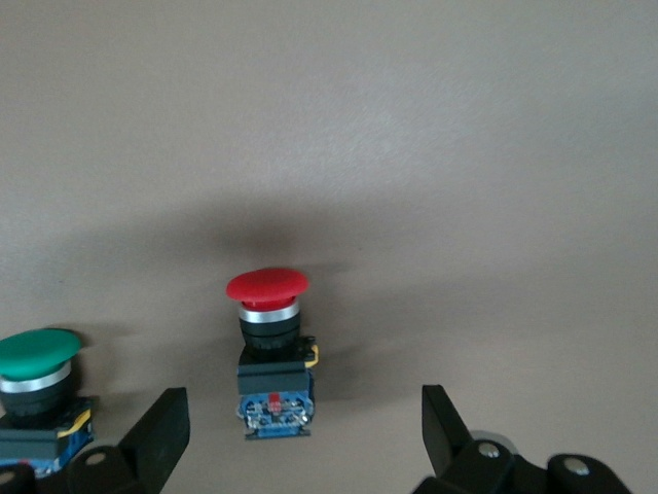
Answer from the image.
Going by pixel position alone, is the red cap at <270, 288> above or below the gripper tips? Above
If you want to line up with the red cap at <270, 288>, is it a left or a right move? left
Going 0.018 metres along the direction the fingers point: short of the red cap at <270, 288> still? Yep
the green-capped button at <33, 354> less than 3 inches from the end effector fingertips Nope
